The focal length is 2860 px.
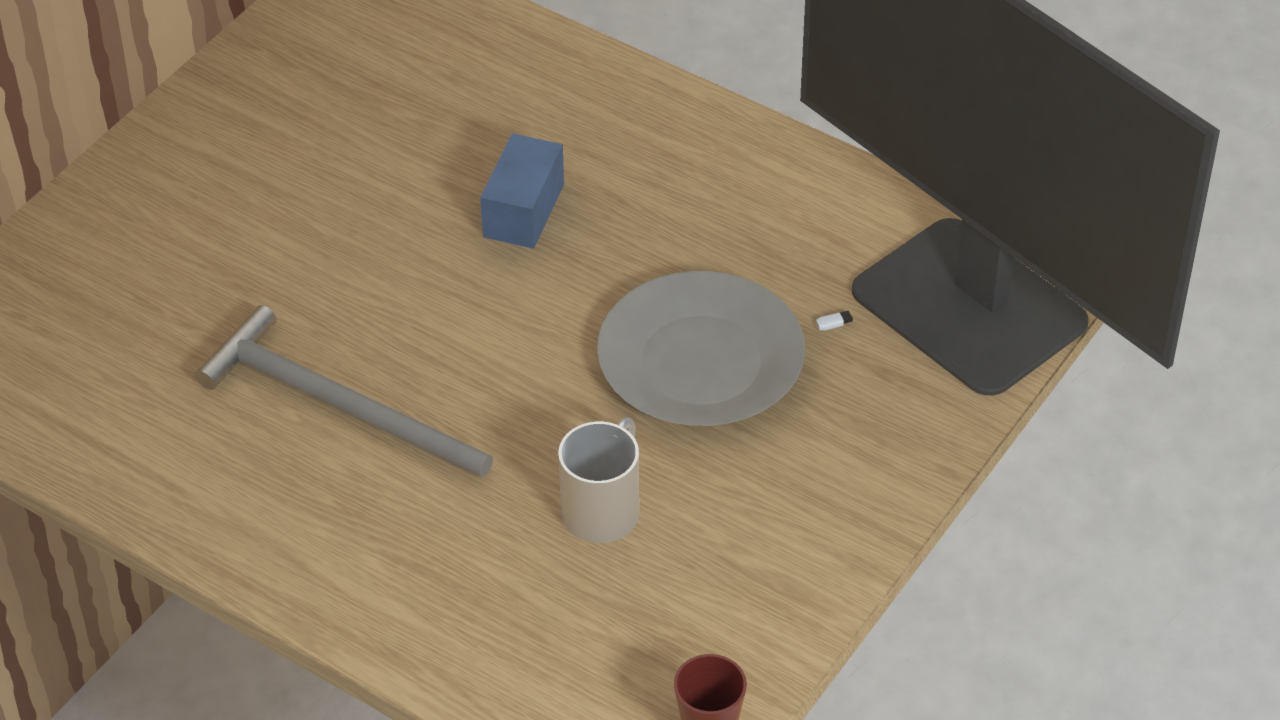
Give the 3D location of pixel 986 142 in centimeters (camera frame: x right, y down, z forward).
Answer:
(35.2, -22.1, 290.5)

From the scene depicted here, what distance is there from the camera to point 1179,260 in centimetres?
276.2

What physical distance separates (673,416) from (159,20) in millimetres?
803

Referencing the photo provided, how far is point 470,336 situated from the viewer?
10.082 ft

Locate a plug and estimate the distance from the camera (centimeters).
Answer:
(833, 320), 307.1 centimeters

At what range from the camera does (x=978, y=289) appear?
3.074 metres

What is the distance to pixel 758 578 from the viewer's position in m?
2.854

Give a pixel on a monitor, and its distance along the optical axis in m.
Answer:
(1015, 178), 2.899 m

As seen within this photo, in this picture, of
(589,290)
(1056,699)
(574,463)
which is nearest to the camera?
(574,463)

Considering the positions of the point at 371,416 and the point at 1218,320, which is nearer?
the point at 371,416

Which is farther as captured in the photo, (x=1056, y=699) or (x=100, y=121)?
(x=1056, y=699)

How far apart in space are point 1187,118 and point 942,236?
0.546m

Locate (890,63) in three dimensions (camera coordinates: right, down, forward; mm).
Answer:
(260, -308, 2962)

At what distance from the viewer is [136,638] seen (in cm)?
383.1

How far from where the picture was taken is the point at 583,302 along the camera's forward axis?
122.24 inches

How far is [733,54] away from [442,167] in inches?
56.00

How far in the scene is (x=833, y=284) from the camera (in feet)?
10.237

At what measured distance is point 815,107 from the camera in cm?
311.6

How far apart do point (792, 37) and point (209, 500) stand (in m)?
1.942
